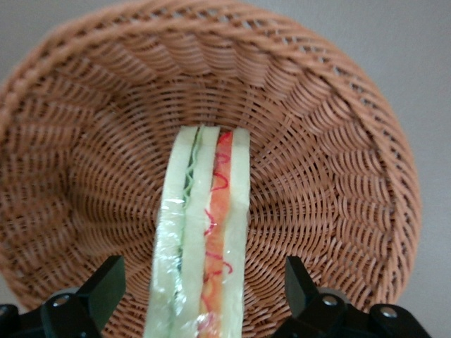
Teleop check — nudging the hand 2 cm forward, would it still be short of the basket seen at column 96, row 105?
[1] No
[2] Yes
[2] Yes
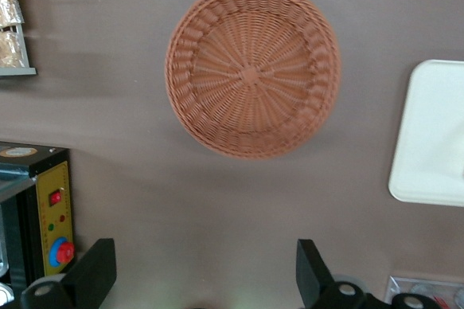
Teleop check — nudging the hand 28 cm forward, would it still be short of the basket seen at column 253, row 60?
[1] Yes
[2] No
[1] Yes
